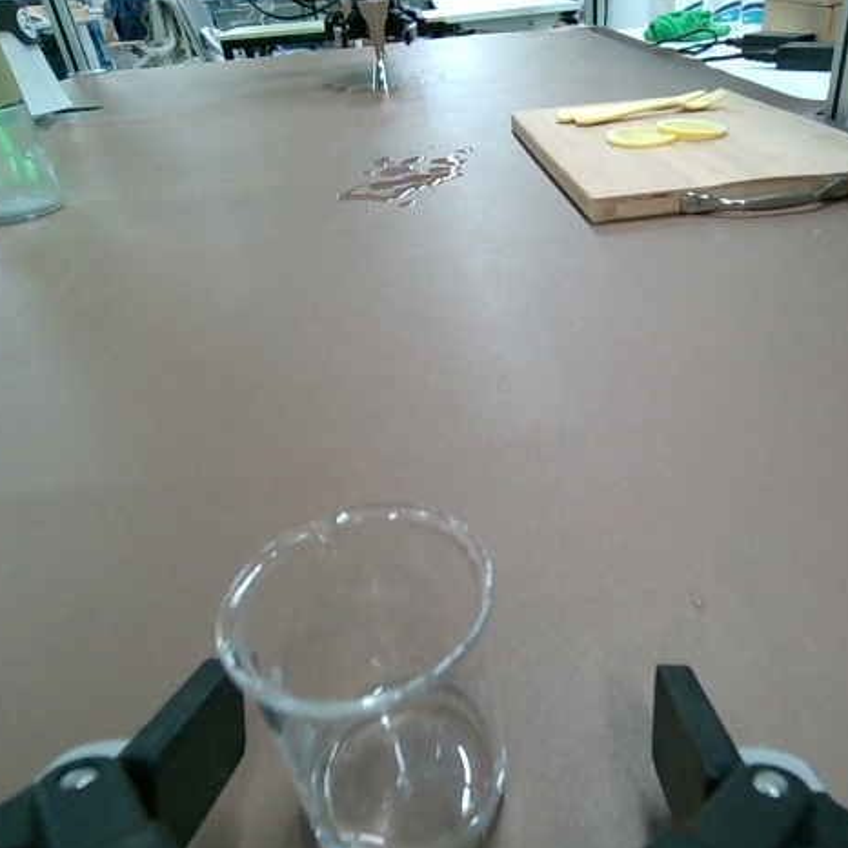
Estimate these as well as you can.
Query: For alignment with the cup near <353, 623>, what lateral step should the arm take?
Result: Left by 2.8 cm.
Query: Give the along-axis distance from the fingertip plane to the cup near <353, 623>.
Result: About 2.5 cm.
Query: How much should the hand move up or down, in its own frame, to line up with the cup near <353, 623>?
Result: Up by 0.3 cm.
